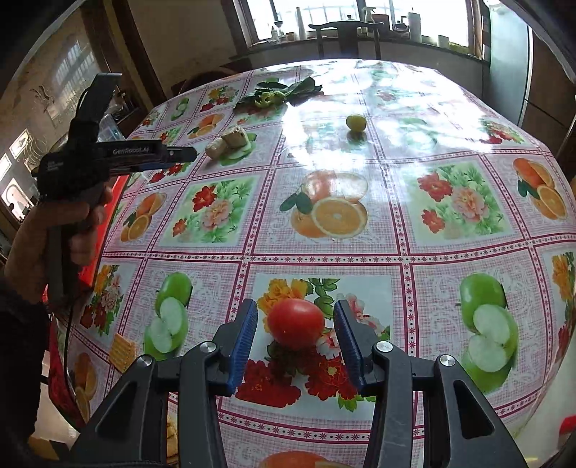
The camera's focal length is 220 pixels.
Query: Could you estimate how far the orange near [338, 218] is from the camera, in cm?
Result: The camera is 18.2cm from the orange near [338, 218].
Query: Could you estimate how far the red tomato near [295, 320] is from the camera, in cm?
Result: The camera is 11.6cm from the red tomato near [295, 320].
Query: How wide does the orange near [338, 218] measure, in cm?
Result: Best guess: 4.8cm.
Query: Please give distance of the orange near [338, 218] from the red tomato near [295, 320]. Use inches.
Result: The distance is about 3.9in.
